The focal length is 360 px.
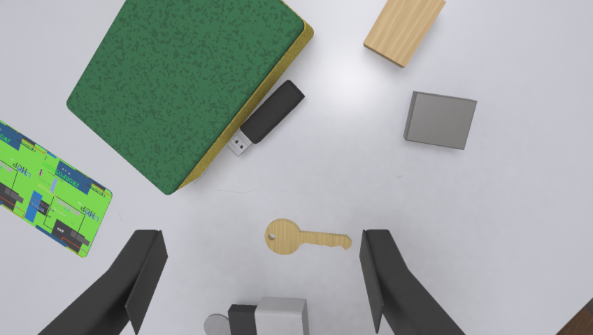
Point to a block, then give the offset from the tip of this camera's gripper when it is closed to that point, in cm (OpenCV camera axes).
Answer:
[439,120], offset (7.5, -4.8, 2.8)

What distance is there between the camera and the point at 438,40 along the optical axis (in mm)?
163

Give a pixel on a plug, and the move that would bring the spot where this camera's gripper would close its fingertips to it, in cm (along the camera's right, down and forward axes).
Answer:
(266, 117), offset (-0.2, -5.2, 4.3)

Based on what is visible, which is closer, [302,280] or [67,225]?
[302,280]

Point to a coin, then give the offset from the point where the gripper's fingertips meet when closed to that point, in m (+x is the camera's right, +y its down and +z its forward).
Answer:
(217, 324), offset (-0.037, 0.070, 0.092)

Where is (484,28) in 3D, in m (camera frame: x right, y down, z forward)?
(0.082, -0.061, 0.159)

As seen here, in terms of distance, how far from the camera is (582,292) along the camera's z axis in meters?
0.179

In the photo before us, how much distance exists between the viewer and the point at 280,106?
0.173 metres

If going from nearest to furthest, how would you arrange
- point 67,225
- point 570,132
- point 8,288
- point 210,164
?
1. point 570,132
2. point 210,164
3. point 67,225
4. point 8,288

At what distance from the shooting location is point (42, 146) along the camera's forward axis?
218 millimetres

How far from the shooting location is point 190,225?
8.36 inches

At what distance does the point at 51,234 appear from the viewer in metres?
0.233

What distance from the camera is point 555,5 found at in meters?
0.152

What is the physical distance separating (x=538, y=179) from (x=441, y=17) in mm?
87

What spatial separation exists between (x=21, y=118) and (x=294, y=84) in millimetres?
167

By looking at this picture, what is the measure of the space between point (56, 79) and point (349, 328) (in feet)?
0.717

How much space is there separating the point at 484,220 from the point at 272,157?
11.1cm

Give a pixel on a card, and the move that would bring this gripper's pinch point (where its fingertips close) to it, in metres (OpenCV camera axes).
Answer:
(49, 192), offset (-0.140, -0.012, 0.092)

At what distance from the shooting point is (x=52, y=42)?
20.0 cm

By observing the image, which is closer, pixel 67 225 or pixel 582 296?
pixel 582 296

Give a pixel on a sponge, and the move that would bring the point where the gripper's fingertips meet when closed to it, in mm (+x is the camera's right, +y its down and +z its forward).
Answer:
(184,79), offset (-36, -65, 24)

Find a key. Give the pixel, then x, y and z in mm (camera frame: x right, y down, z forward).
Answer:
(297, 237), at (1, 38, 197)

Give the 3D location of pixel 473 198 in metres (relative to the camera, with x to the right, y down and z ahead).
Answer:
(0.086, 0.015, 0.178)
